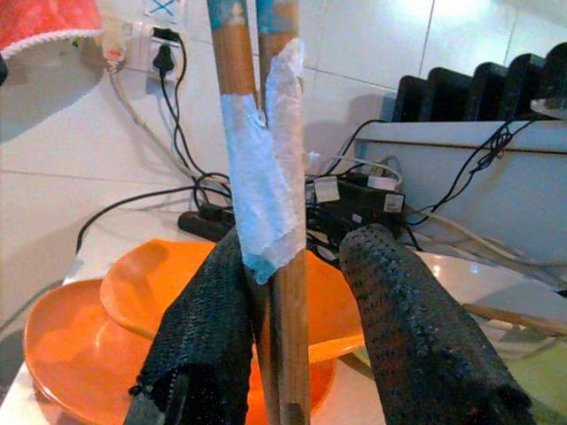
From where the picture was taken, the spot at 73,328 is about 27 cm away.
In this photo, of the spot at 67,329 and the spot at 195,96, the more distant one is the spot at 195,96.
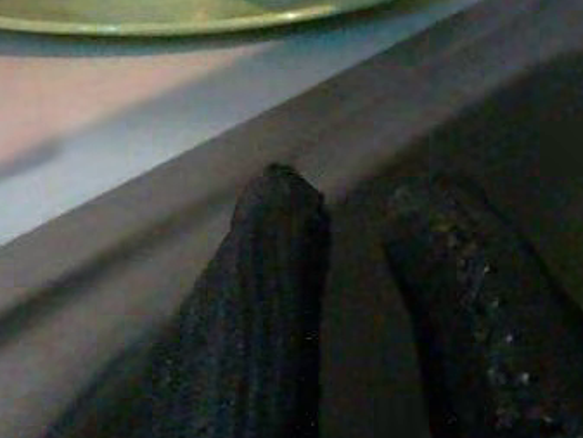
From where the picture was taken, the spot at 25,73 is about 21 cm away.
In this photo, of the spot at 469,411 and the spot at 488,37, the more distant one is the spot at 488,37.
